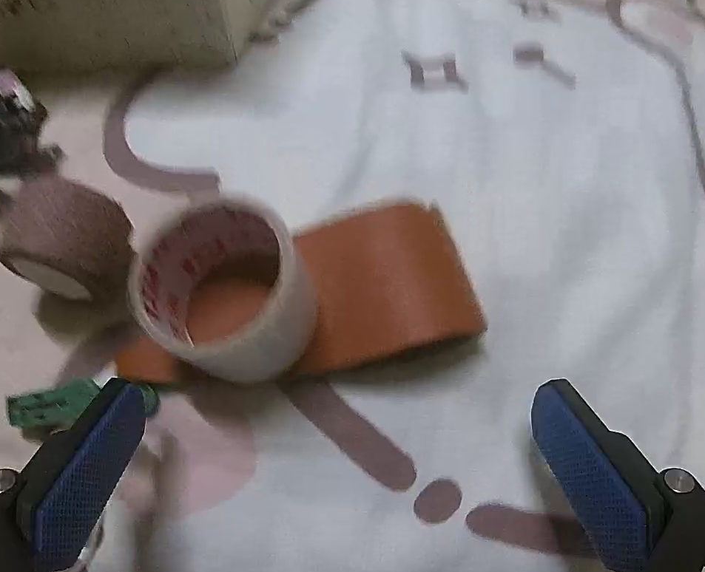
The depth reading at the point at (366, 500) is 0.12 metres.
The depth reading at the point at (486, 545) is 0.11 metres.
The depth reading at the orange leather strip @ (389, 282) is 0.13 metres.
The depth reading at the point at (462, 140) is 0.17 metres.
